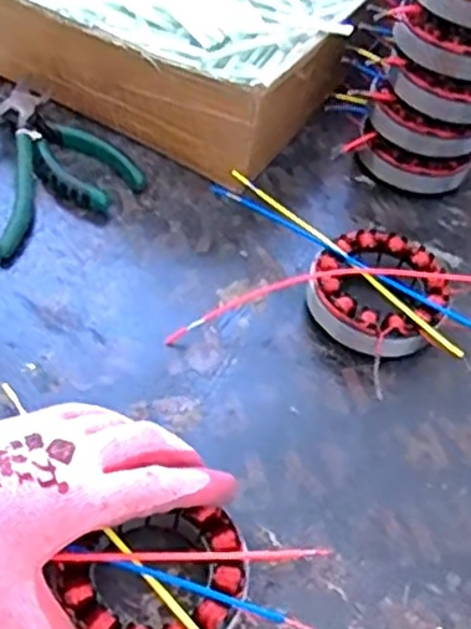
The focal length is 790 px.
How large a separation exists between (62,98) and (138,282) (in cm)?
17.1

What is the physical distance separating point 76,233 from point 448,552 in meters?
0.301

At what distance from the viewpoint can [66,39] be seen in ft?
1.779

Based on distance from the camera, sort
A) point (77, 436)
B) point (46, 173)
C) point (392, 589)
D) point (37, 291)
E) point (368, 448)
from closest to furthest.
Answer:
point (77, 436) < point (392, 589) < point (368, 448) < point (37, 291) < point (46, 173)

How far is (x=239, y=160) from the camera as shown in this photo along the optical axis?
54.6 cm

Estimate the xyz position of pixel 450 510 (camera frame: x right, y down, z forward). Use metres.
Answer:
(0.117, 0.106, 0.427)

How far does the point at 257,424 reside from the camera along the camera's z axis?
44.9cm

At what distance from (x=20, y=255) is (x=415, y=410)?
0.869ft

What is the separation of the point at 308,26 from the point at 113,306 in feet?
0.809

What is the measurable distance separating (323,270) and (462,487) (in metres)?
0.151

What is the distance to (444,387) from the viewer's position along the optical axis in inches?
18.80

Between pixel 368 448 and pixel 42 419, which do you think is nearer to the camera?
pixel 42 419

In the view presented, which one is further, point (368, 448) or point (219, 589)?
point (368, 448)

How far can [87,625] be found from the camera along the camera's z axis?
0.341m

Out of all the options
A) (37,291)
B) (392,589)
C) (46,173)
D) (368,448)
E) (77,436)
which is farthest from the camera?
(46,173)

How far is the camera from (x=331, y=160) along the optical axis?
0.601 metres

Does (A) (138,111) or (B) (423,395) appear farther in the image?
(A) (138,111)

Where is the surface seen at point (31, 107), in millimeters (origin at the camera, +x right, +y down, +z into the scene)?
(-145, -147, 559)

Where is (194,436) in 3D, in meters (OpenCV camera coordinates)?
(-0.023, 0.068, 0.436)

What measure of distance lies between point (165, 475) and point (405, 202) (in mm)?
326

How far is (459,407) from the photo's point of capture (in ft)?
1.544

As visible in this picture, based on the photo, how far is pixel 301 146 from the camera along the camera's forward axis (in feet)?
2.016

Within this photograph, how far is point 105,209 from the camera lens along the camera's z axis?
53.5cm
